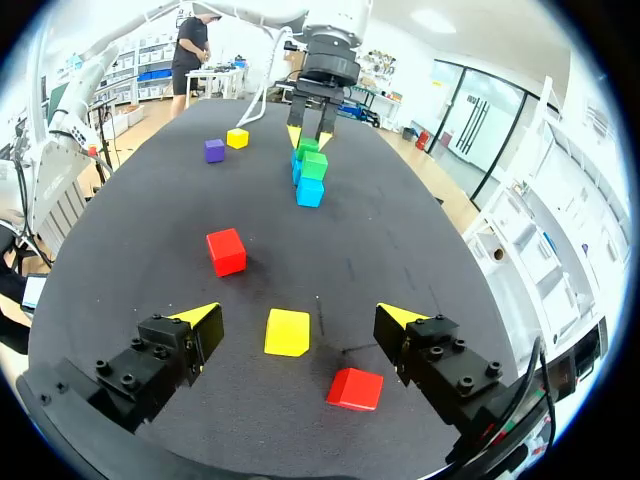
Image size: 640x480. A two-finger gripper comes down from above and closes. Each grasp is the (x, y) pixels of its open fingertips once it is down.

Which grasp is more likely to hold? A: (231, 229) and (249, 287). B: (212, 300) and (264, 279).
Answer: A

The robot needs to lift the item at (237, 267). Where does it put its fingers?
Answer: [[201, 265], [251, 251]]

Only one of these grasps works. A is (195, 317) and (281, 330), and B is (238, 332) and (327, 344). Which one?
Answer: B

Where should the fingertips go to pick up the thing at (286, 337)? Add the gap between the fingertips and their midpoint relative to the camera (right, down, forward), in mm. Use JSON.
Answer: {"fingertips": [[252, 333], [315, 340]], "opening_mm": 52, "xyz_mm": [-18, 86, 157]}

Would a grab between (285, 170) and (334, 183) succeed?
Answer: Yes

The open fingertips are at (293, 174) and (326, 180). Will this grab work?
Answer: Yes

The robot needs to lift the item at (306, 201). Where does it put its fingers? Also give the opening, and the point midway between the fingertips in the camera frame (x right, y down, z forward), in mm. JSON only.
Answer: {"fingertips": [[291, 176], [328, 182]], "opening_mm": 53, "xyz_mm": [6, -75, 287]}

